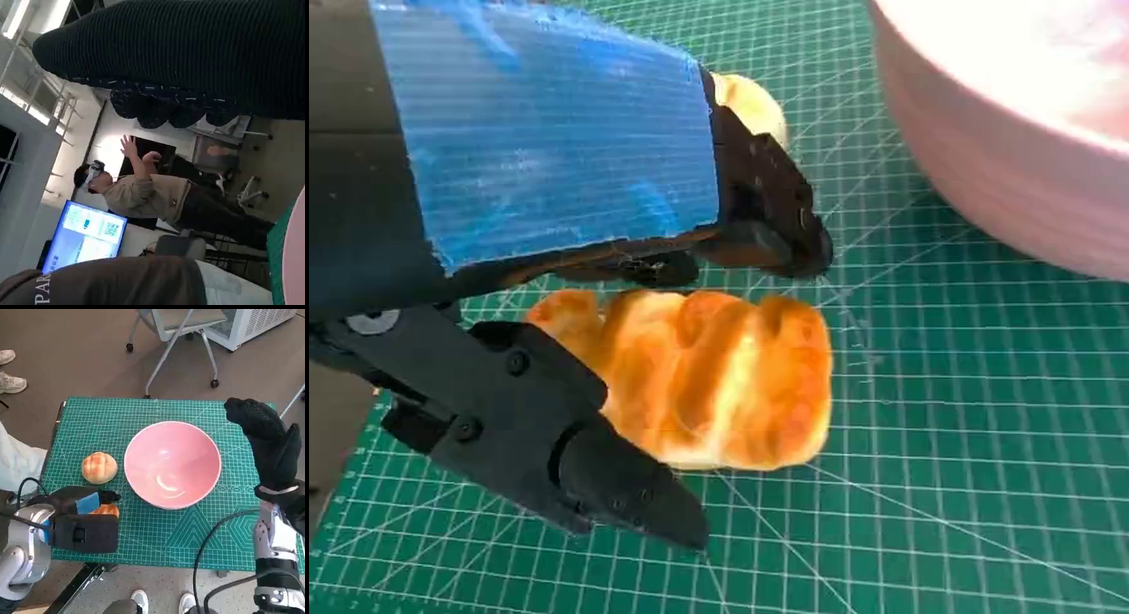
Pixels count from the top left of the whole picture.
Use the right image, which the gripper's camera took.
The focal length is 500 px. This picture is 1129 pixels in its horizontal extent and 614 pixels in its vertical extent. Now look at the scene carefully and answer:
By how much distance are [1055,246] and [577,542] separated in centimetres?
17.8

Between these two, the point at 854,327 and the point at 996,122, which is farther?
the point at 854,327

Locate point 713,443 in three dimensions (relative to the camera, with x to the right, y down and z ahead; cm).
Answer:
(-0.1, 3.9, 14.8)

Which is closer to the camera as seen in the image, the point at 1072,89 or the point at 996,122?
the point at 996,122

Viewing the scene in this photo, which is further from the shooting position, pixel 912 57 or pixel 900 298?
pixel 900 298

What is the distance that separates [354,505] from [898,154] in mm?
278

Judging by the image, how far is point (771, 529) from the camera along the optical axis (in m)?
0.167

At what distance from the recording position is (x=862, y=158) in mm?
236

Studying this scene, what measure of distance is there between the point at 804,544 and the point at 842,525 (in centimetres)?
1.4

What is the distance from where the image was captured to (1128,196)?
0.103m

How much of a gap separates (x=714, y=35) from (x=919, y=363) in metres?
0.239

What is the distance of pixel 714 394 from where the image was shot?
0.488ft

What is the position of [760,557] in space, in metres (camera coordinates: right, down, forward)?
(0.014, 0.081, 0.164)

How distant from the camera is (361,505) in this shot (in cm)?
20.1

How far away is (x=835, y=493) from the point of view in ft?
0.554

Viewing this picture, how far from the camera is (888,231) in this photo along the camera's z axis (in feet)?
0.700

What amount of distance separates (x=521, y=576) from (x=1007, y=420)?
0.177 m

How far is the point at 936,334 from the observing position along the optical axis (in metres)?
0.188

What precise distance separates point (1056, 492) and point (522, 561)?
181 millimetres

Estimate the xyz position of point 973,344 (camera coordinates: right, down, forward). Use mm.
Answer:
(94, 13, 184)

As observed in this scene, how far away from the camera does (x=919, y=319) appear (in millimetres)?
193
